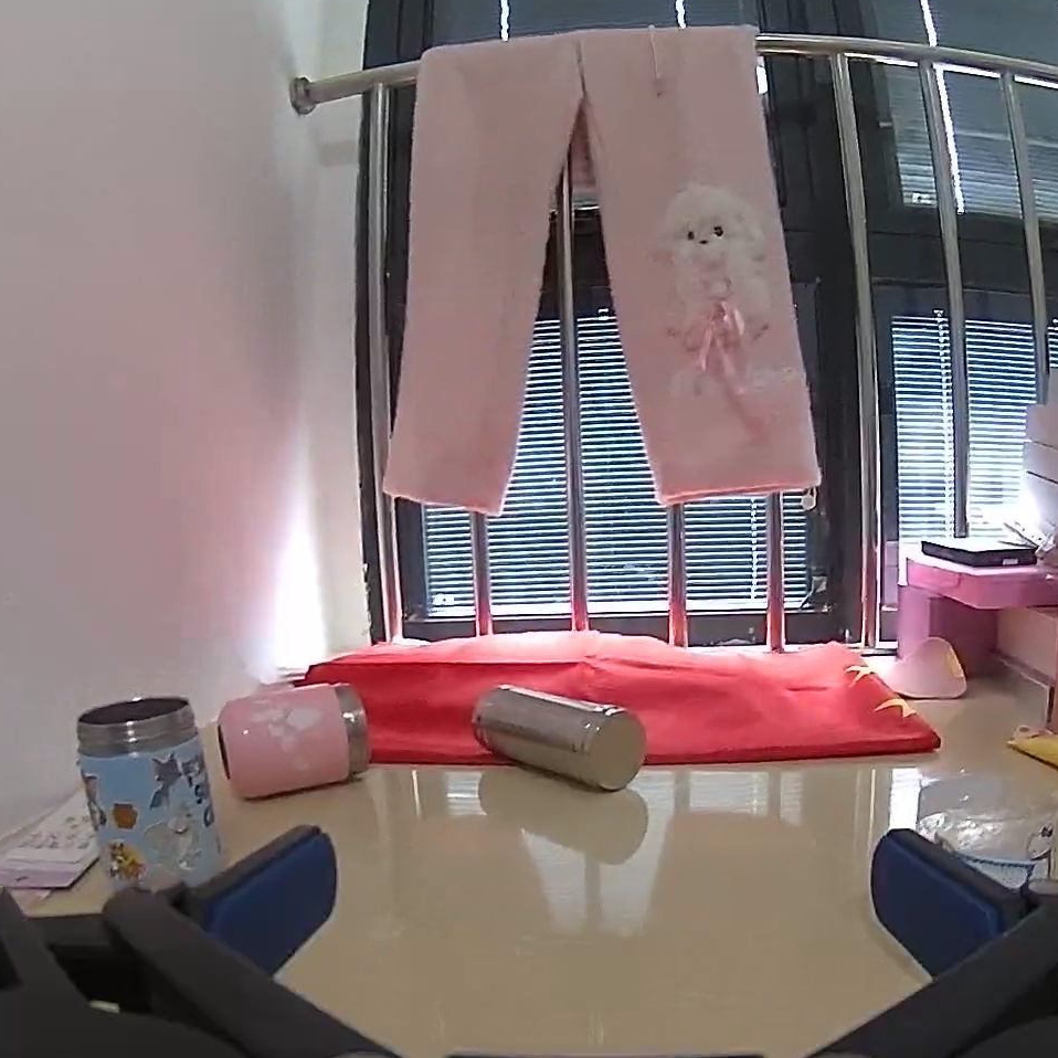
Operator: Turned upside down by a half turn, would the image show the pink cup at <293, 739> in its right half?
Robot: yes
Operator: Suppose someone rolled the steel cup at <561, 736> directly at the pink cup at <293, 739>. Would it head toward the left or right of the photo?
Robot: left
